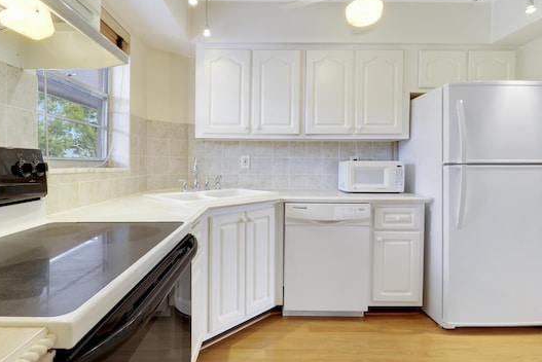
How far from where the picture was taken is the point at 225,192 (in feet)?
7.76

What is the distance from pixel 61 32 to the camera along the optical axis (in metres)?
0.91

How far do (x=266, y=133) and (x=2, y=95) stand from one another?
5.48 feet

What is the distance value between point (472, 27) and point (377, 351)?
2608mm

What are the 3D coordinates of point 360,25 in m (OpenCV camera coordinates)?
(0.56, -0.99, 1.77)

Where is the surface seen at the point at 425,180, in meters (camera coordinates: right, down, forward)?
(1.18, -0.01, 2.23)

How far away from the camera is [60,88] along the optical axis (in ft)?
4.79

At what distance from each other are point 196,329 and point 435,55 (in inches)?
107

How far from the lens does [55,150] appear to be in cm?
143

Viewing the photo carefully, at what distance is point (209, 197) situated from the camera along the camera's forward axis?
2059 millimetres

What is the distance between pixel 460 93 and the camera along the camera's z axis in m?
1.94

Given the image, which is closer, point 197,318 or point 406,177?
point 197,318

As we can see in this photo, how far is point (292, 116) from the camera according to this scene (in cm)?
233

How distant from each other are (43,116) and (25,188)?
1.72ft

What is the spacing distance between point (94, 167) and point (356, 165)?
1961mm

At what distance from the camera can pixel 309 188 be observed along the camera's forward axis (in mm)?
2673

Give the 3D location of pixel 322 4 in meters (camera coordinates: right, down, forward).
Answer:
(0.42, -1.47, 2.31)

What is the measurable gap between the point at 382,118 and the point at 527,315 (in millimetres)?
1681

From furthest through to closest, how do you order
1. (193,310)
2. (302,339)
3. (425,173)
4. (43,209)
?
(425,173), (302,339), (193,310), (43,209)

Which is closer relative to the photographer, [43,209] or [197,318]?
[43,209]

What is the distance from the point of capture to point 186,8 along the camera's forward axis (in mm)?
2153

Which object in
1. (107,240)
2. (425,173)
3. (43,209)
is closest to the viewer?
(107,240)

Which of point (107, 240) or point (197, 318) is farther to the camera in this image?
point (197, 318)
